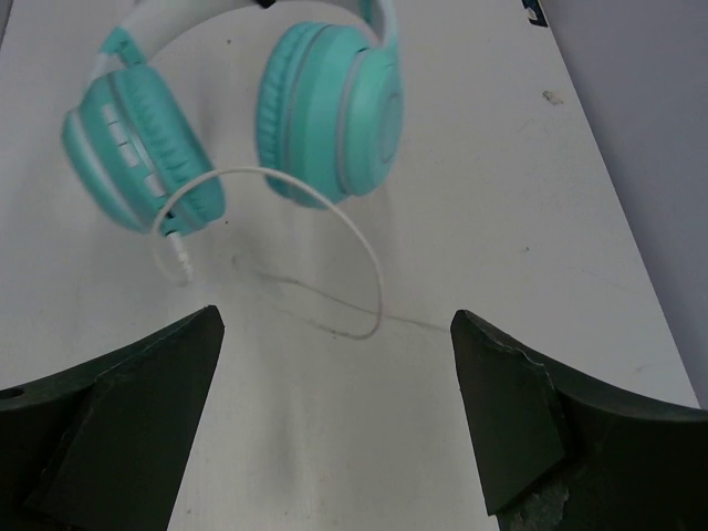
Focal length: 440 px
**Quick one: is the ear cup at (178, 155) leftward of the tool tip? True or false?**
true

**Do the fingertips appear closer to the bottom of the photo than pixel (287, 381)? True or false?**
False.

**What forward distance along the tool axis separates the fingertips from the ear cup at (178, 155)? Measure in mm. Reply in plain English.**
Roughly 79 millimeters.

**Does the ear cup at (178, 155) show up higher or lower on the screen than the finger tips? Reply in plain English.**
In the image, the ear cup at (178, 155) appears higher than the finger tips.

